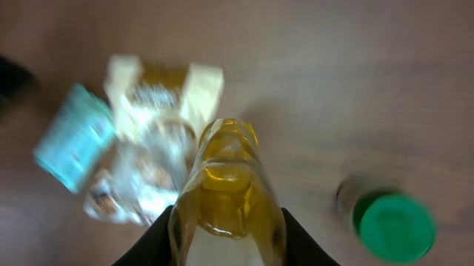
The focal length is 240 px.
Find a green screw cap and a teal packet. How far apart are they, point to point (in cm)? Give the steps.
Green screw cap: at (395, 228), depth ≈ 21.7 cm
Teal packet: at (75, 143), depth ≈ 33.1 cm
Gap across the image ≈ 37.7 cm
Depth gap = 33.1 − 21.7 = 11.4 cm
Straight-line distance = √(gap across the image² + depth gap²) = √(37.7² + 11.4²) = 39.4 cm
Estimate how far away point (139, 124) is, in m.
0.308
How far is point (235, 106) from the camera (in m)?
0.318
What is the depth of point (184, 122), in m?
0.300
